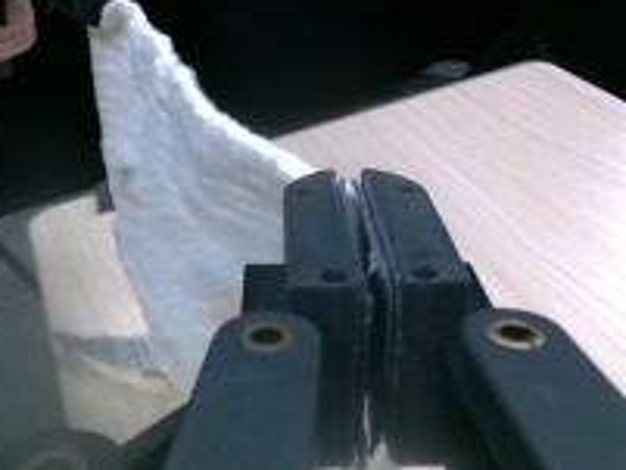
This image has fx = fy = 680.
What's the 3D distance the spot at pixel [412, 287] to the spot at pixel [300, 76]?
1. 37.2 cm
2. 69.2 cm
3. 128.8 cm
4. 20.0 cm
3
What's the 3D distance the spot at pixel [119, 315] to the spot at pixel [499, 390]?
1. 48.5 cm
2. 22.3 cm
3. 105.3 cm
1
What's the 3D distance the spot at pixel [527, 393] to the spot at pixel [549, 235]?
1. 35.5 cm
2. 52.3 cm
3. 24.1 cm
2
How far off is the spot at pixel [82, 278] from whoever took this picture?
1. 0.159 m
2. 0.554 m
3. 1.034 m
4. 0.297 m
2
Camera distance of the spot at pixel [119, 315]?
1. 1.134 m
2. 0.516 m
2
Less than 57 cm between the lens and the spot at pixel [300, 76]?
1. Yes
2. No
2
